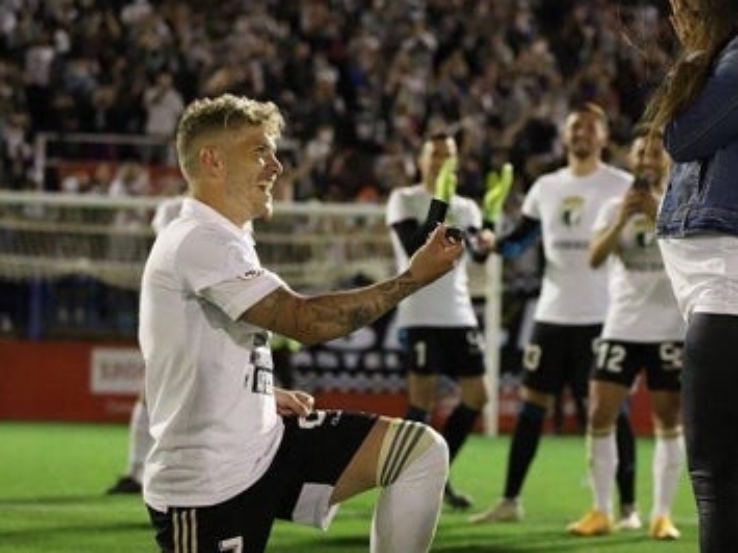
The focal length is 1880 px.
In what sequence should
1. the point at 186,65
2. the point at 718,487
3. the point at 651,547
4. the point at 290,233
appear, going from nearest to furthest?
the point at 718,487 → the point at 651,547 → the point at 290,233 → the point at 186,65

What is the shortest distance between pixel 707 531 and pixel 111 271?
17373 mm

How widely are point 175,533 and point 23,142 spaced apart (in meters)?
18.5

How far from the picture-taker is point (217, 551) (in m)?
5.89

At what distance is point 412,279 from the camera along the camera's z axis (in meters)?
5.61

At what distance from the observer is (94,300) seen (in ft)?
73.5

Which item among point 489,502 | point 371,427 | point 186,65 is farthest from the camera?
point 186,65

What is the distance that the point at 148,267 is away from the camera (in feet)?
19.8

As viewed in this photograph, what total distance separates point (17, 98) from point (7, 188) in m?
1.34

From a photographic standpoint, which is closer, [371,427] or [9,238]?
[371,427]

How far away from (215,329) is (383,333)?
16.3 meters

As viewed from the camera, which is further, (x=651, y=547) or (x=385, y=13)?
(x=385, y=13)

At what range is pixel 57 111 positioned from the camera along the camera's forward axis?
2462 cm

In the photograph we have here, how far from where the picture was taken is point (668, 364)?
1144cm

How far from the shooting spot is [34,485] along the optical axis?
13992 millimetres

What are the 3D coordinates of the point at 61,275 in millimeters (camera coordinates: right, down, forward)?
(-3636, -11, 22330)

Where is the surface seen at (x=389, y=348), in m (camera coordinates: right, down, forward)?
(0.25, 0.85, 22.25)

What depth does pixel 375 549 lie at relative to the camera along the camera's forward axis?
6.20 meters

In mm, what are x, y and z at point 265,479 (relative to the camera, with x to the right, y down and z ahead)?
(-334, 651, 6042)

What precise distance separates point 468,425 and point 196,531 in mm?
6771

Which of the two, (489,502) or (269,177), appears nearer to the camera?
(269,177)

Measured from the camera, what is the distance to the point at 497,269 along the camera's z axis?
20.6 metres

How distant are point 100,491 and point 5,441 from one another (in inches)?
200
